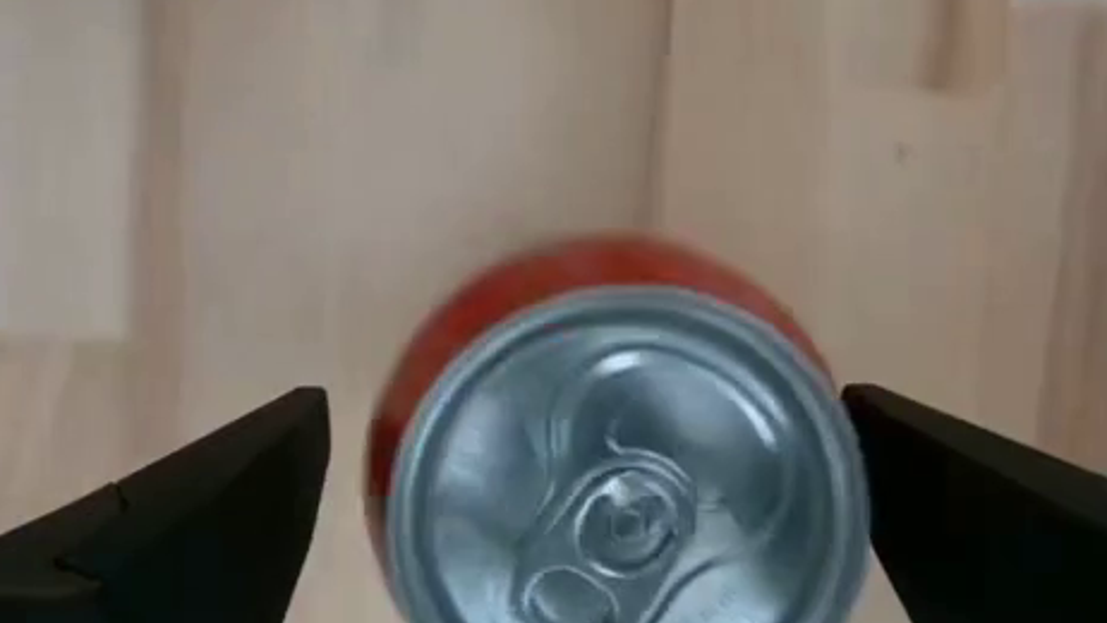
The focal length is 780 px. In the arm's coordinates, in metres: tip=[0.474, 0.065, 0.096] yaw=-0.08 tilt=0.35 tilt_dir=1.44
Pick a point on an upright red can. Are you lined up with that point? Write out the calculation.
Upright red can: pixel (595, 480)
Spot straight below the gripper: (595, 413)
Offset right in the image ≈ -0.003 m
Offset up in the image ≈ -0.003 m
Image right, in the arm's axes = (cos(yaw), sin(yaw)) = (cos(-0.08), sin(-0.08)) = (0.997, -0.080)
Image up, in the arm's axes = (-sin(yaw), cos(yaw)) = (0.080, 0.997)
Move = offset right × image right + offset up × image up = -0.003 × (0.997, -0.080) + (-0.003) × (0.080, 0.997) = (-0.003, -0.003) m
Goal = tip + move = (0.474, 0.065) + (-0.003, -0.003) = (0.471, 0.062) m
Length of the move = √((-0.003)² + (-0.003)²) = 0.004 m
Lined up (within 0.02 m)? 0.004 < 0.02, so yes
